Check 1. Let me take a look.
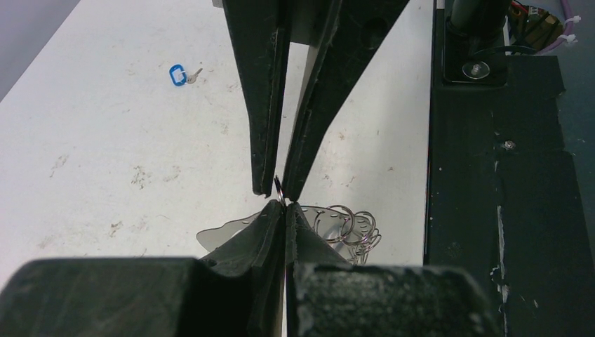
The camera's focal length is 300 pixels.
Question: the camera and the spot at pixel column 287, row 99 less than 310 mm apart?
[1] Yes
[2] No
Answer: [2]

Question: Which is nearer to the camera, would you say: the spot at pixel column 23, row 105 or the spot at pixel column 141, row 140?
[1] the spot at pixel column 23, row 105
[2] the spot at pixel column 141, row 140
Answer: [2]

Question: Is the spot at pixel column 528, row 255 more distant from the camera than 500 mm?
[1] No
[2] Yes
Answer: [1]

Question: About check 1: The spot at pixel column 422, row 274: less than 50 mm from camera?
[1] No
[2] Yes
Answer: [2]

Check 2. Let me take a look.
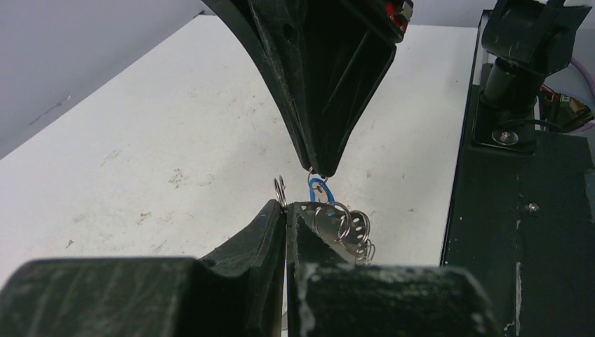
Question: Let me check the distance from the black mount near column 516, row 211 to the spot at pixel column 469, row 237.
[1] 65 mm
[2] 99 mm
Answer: [1]

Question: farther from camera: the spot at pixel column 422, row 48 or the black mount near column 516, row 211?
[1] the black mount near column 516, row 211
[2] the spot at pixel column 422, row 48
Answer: [2]

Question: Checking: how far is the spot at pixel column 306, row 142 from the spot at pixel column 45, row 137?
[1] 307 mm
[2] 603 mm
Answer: [2]

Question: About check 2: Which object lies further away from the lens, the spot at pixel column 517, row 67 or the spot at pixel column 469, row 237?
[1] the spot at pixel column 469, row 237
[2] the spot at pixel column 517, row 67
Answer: [2]

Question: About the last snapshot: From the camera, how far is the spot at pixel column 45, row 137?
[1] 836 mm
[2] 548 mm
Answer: [2]

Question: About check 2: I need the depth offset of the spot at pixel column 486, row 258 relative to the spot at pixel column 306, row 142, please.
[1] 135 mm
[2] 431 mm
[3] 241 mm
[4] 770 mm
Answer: [1]

